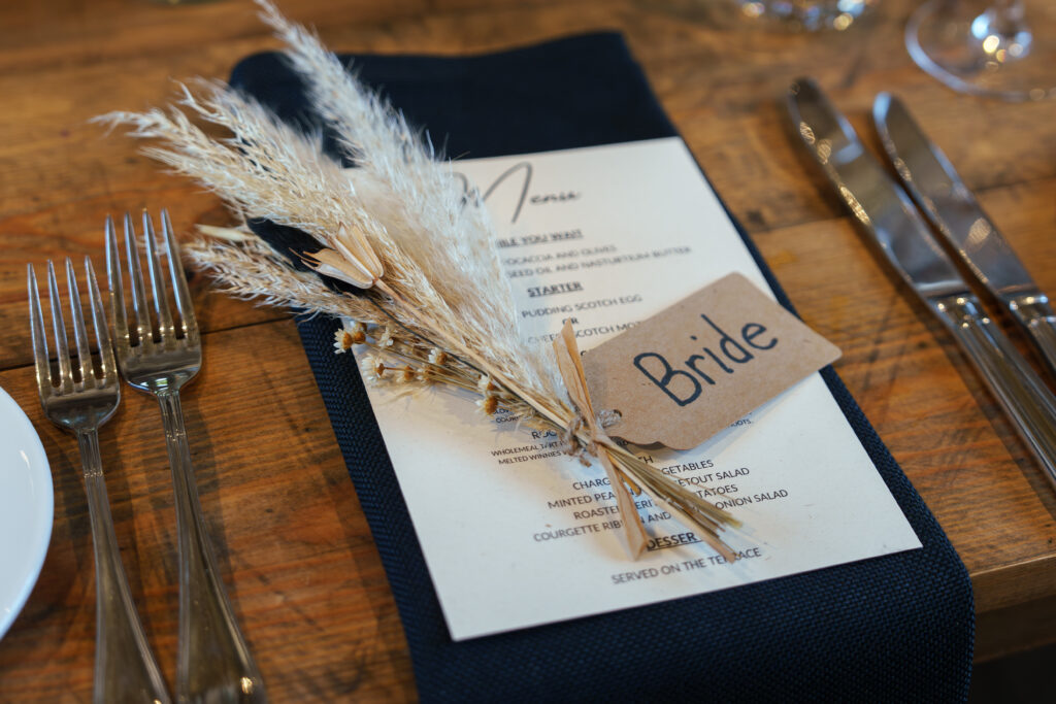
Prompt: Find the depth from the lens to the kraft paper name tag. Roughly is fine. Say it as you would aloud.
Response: forty-two centimetres

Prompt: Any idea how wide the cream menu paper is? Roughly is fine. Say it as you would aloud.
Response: fifteen centimetres

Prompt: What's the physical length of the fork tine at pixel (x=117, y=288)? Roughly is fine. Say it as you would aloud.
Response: five centimetres

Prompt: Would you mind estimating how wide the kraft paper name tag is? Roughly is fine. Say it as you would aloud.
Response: five centimetres

